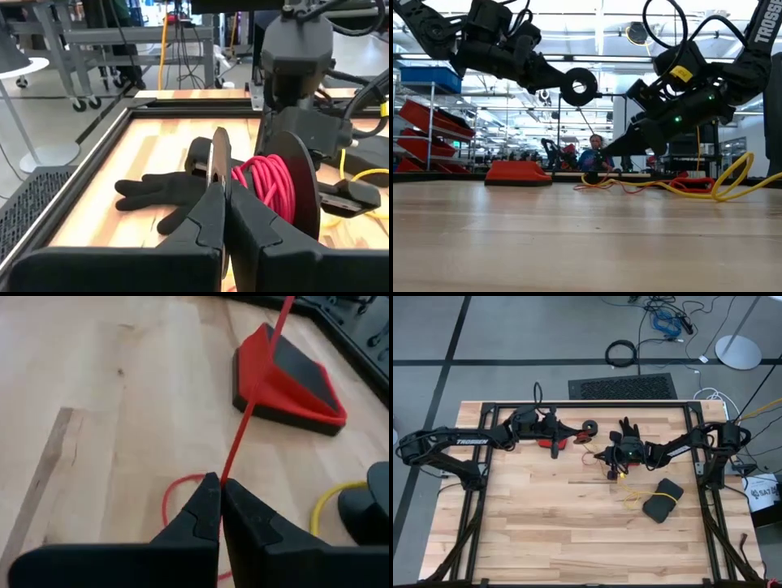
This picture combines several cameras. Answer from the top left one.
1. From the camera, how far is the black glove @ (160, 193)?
37.7cm
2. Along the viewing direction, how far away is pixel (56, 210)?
37.2cm
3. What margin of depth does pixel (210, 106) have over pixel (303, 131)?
42.1cm
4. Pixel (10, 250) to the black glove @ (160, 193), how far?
40.9cm
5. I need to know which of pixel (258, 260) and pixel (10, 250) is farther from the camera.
pixel (10, 250)
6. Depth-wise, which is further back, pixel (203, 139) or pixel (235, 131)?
pixel (235, 131)
